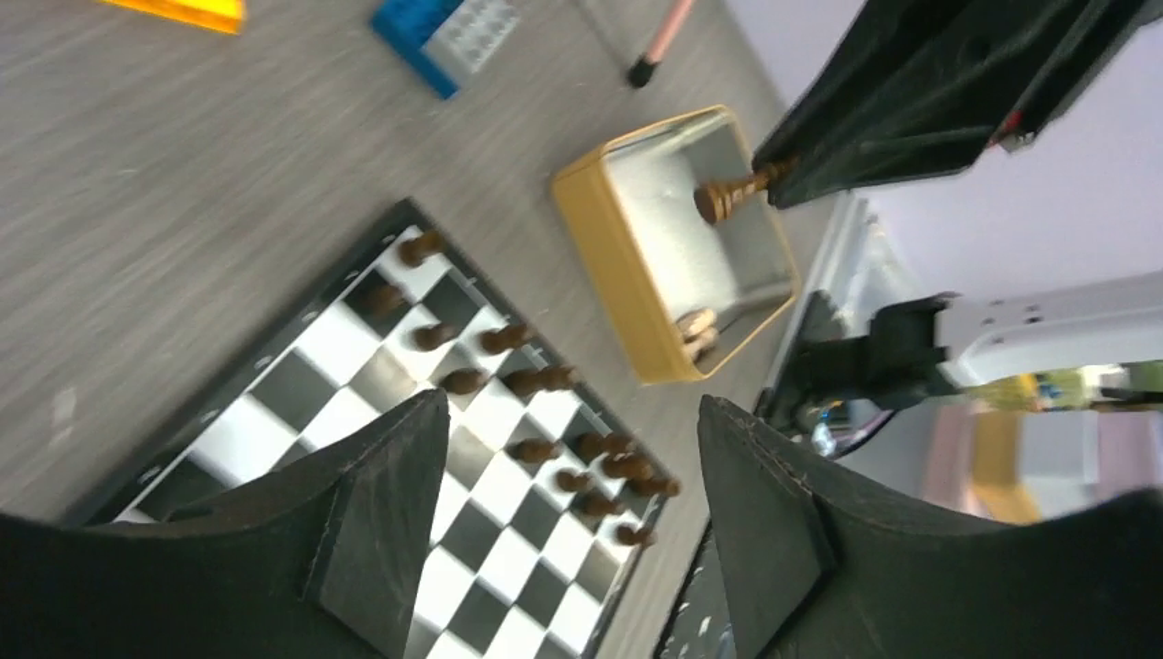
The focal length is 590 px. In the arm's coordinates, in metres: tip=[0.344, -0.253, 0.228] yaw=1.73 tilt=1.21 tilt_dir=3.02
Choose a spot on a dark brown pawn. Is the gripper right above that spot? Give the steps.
Dark brown pawn: at (425, 246)
Where the gripper would land: (337, 444)
Error right in the image ~ 0.024 m
Error up in the image ~ 0.103 m
Image right, in the arm's axes = (cos(yaw), sin(yaw)) = (cos(1.73), sin(1.73)) = (-0.159, 0.987)
Image up, in the arm's axes = (-sin(yaw), cos(yaw)) = (-0.987, -0.159)
Move = error right * image right + error up * image up = 0.024 * (-0.159, 0.987) + 0.103 * (-0.987, -0.159) = (-0.105, 0.007) m
Goal = tip + move = (0.344, -0.253) + (-0.105, 0.007) = (0.239, -0.246) m
Distance to move = sqrt((-0.105)**2 + 0.007**2) = 0.105 m
Lined up (within 0.02 m)? 0.105 >= 0.02, so no
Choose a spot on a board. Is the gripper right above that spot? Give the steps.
Board: at (531, 563)
Where the gripper would land: (337, 444)
Error right in the image ~ 0.119 m
Error up in the image ~ -0.068 m
Image right, in the arm's axes = (cos(yaw), sin(yaw)) = (cos(1.73), sin(1.73)) = (-0.159, 0.987)
Image up, in the arm's axes = (-sin(yaw), cos(yaw)) = (-0.987, -0.159)
Move = error right * image right + error up * image up = 0.119 * (-0.159, 0.987) + (-0.068) * (-0.987, -0.159) = (0.048, 0.128) m
Goal = tip + move = (0.344, -0.253) + (0.048, 0.128) = (0.392, -0.125) m
Distance to move = sqrt(0.048**2 + 0.128**2) = 0.137 m
Lined up (within 0.02 m)? 0.137 >= 0.02, so no
